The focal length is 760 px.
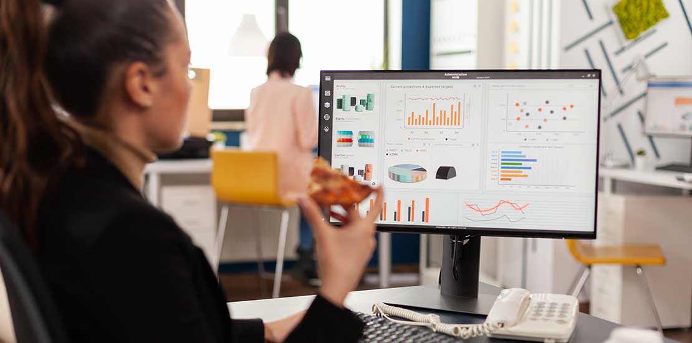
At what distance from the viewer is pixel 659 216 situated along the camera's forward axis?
11.7 ft

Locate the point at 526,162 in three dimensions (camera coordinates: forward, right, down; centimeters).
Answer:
(139, 33, -2)

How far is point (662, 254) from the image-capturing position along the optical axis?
3.43 meters

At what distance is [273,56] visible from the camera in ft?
13.3

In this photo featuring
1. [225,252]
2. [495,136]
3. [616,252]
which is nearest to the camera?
[495,136]

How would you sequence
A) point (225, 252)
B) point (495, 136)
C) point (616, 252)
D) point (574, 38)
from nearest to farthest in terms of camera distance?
point (495, 136), point (616, 252), point (574, 38), point (225, 252)

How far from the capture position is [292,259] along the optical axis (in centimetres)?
512

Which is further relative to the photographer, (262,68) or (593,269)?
(262,68)

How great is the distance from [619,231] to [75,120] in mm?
3149

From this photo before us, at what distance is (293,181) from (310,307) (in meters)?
3.18

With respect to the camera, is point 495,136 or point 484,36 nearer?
point 495,136

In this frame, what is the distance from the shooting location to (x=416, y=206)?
1.44 m

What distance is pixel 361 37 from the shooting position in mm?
5301

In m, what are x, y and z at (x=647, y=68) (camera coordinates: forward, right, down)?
(3.92, 1.55, -0.53)

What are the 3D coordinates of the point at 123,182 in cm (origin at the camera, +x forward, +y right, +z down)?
(87, -25, 1)

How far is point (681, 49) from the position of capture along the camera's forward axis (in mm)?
3957

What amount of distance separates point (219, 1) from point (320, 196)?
13.8ft

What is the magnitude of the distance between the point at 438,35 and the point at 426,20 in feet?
0.87

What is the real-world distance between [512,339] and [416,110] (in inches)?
18.0

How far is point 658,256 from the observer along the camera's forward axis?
10.9ft

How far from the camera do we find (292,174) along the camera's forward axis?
4.09 metres

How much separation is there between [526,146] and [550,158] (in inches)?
1.9
